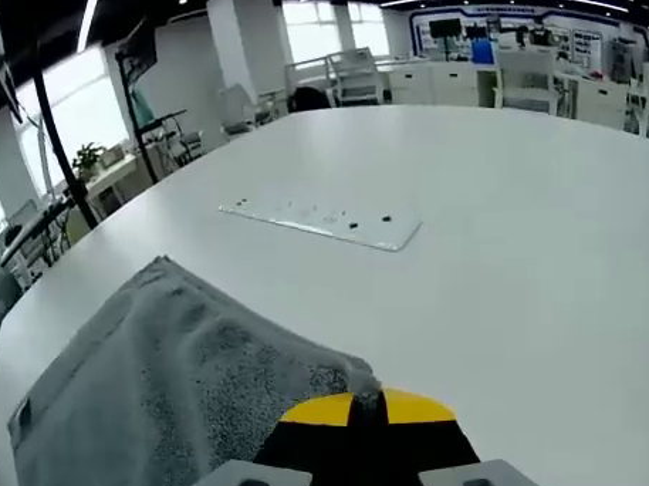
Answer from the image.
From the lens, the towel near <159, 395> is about 16.5 centimetres away.
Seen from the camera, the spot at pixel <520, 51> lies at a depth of 158.8 centimetres.
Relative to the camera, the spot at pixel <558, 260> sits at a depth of 18.8 centimetres.
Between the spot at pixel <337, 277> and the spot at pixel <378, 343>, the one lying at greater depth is the spot at pixel <337, 277>.
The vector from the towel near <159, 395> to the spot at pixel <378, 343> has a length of 15.6 centimetres.
